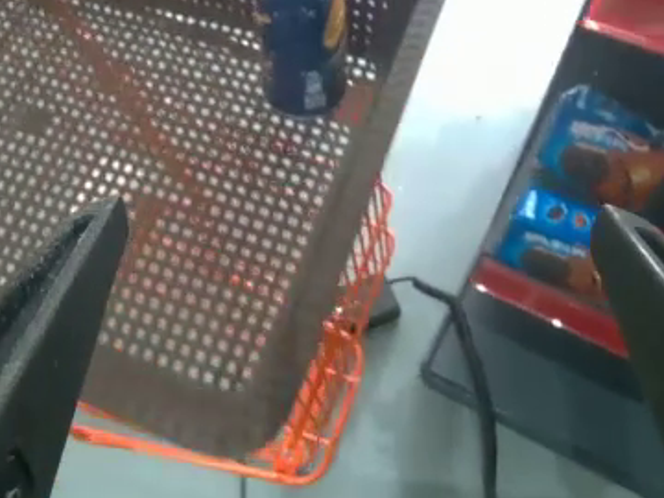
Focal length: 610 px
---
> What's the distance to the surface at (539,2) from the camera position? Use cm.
154.6 centimetres
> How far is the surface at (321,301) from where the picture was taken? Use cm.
33.0 centimetres
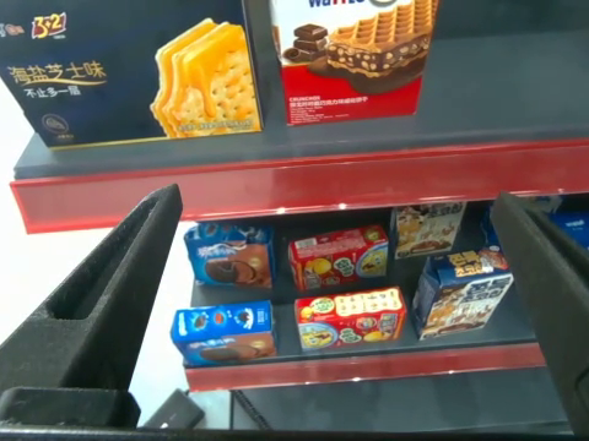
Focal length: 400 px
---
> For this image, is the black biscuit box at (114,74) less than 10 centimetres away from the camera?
nope
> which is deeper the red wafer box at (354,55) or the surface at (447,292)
the surface at (447,292)
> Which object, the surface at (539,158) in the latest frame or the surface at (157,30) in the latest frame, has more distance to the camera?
the surface at (539,158) in the latest frame
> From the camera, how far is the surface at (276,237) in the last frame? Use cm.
63.4 centimetres
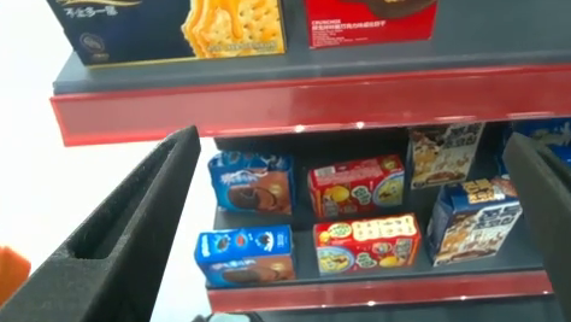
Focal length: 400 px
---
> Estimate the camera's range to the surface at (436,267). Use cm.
57.8 centimetres
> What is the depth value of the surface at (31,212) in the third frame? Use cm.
141.3 centimetres
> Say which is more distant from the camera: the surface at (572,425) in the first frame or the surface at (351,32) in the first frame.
the surface at (572,425) in the first frame
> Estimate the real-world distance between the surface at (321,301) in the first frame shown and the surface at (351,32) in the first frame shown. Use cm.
24.5 centimetres
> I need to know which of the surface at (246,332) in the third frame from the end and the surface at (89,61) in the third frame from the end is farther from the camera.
the surface at (89,61) in the third frame from the end
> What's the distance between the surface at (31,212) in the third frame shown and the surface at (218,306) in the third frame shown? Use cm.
108.0 centimetres
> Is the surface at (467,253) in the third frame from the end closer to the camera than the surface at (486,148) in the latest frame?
nope
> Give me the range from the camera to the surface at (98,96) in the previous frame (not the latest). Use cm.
26.8 centimetres
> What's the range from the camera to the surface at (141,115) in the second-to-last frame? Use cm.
28.0 centimetres
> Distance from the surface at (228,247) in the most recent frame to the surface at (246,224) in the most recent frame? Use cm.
10.6 centimetres
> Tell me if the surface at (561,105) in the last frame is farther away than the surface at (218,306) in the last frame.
nope
